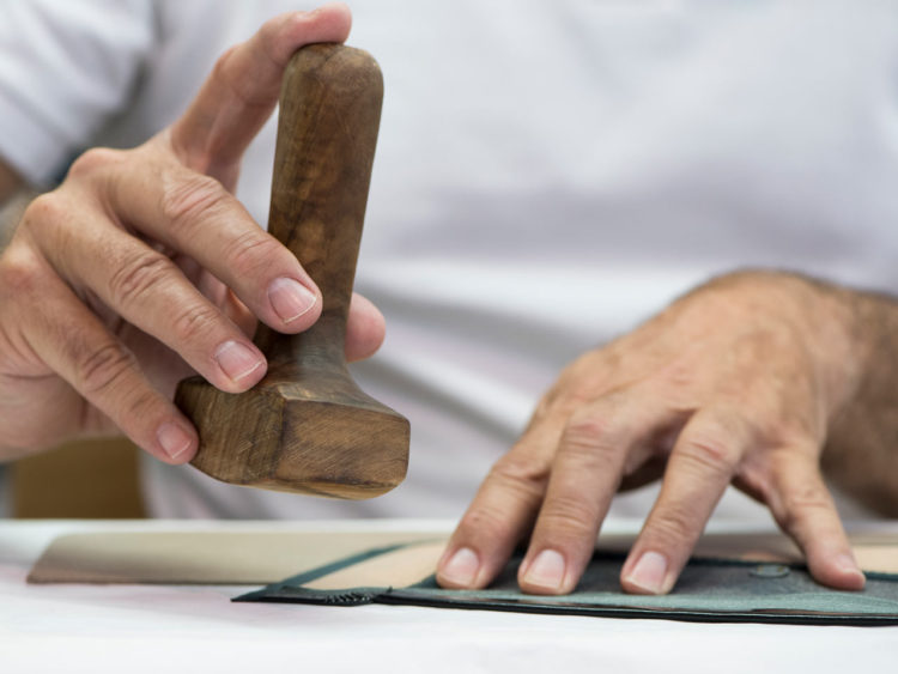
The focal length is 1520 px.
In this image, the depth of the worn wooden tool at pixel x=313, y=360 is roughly 481mm.
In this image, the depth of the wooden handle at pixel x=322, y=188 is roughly 477mm.
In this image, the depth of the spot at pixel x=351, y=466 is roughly 453mm.
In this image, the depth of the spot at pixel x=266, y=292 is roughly 475mm.
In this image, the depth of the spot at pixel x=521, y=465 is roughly 570mm.
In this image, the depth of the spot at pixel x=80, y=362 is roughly 535mm.
